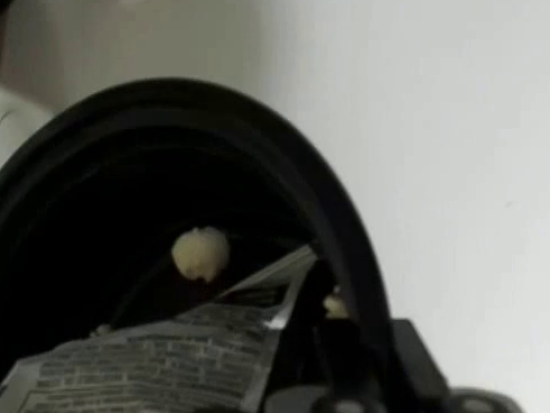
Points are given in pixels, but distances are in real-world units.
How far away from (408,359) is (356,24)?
247mm

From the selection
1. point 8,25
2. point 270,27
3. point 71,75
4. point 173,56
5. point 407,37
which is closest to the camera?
point 407,37

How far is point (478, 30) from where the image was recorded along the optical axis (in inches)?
13.18

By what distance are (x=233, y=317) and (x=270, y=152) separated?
43 millimetres

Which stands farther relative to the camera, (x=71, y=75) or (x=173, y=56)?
(x=71, y=75)

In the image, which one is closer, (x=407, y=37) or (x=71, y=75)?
(x=407, y=37)

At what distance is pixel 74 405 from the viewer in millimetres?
179

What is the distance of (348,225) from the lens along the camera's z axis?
173 millimetres

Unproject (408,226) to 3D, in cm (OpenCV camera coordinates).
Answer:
(5.2, 0.8, 33.1)

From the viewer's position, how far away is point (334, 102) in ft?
1.205

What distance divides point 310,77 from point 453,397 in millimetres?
263

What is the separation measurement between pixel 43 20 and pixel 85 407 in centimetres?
38.7

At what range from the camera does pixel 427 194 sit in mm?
330

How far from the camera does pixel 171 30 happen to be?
1.450 ft

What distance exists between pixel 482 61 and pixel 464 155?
37 mm

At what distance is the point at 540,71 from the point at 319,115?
0.095 m

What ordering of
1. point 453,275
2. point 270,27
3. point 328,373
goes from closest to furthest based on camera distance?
point 328,373
point 453,275
point 270,27

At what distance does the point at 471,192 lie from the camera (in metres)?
0.319

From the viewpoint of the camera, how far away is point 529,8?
32.5cm

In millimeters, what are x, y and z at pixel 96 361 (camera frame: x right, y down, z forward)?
(-43, 37, 194)

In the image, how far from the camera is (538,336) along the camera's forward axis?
0.953 ft

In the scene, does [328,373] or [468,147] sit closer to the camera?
[328,373]

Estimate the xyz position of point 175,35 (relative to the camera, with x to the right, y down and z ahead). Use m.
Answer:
(-0.053, -0.089, 0.439)
